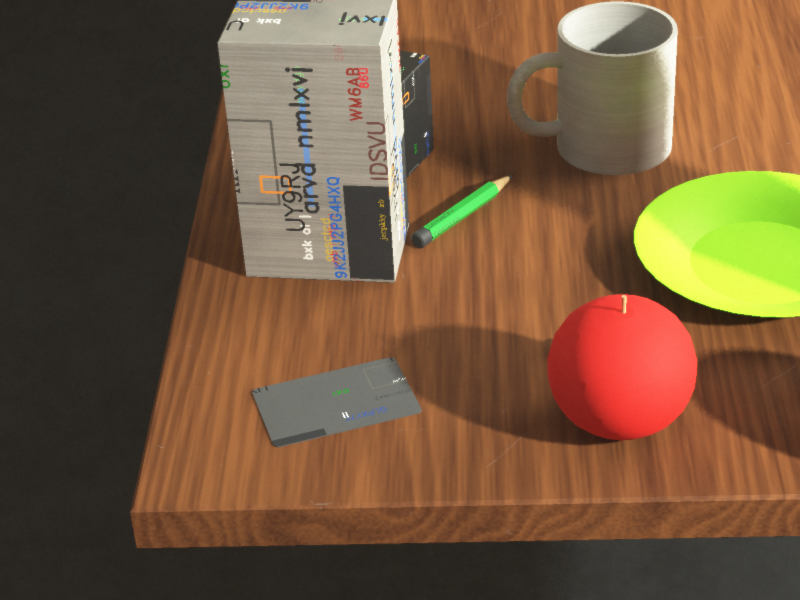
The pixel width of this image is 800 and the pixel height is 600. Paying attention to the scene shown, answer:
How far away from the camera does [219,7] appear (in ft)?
9.959

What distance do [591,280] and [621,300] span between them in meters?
0.141

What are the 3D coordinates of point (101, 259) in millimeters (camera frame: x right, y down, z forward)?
(-414, -56, 2418)

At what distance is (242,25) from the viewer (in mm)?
1010

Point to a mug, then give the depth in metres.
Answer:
(608, 89), 1.131 metres

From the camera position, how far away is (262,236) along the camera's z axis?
107.2 cm

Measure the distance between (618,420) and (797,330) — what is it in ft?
0.547

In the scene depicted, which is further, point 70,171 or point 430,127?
point 70,171

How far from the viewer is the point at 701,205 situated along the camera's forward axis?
1110 millimetres

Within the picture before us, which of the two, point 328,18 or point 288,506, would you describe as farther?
point 328,18

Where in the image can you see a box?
(317,137)

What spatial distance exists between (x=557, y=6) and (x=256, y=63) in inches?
17.21

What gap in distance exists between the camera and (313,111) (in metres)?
1.014

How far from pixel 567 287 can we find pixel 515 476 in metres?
0.176

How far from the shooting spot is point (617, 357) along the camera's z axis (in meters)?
0.903

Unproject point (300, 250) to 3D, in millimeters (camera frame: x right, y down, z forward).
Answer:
(-61, -30, 1074)

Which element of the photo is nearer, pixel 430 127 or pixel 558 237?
pixel 558 237

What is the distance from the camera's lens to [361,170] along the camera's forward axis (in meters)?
1.033

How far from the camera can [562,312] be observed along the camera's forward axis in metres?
1.046
